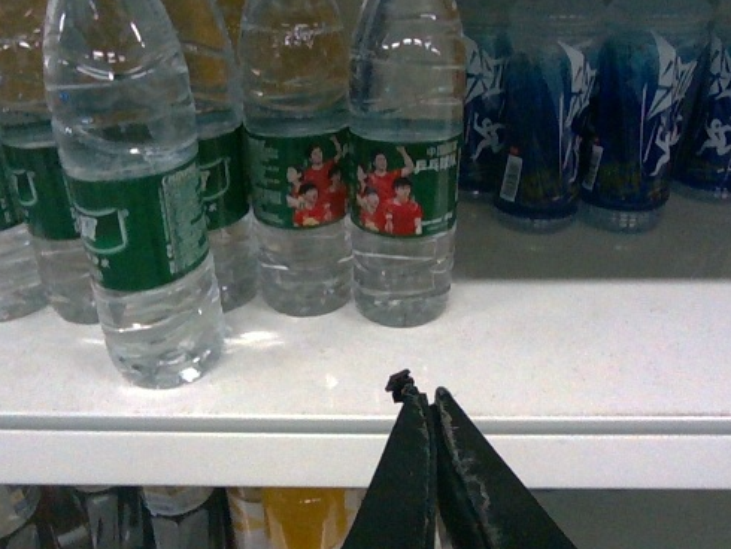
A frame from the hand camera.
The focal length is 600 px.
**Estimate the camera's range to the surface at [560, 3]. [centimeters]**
41.3

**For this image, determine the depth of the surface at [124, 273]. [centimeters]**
27.7

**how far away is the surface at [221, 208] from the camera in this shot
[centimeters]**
35.0

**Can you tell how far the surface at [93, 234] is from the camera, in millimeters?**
269

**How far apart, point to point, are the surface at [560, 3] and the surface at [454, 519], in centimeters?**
41.9

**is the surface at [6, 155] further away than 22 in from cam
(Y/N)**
N

